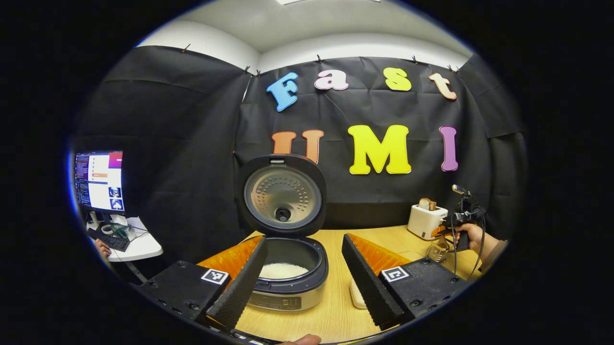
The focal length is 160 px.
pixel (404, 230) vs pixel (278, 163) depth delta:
289 mm.
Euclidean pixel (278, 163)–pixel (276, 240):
221 mm.
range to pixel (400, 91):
622 mm.
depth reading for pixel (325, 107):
779 mm.
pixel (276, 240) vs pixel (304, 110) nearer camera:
Pixel (276, 240).
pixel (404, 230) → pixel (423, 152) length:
457 mm.
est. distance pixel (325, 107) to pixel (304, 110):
126 mm.
